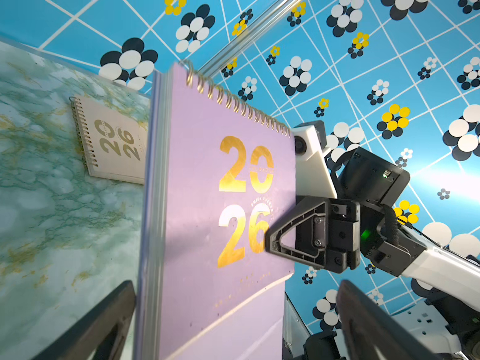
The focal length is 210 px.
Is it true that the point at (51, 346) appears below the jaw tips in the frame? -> Yes.
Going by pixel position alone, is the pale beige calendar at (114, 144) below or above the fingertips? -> Above.
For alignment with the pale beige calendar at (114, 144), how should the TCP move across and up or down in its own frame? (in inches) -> 8.6 inches left / 1.6 inches down.
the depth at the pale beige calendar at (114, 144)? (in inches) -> About 15.2 inches.
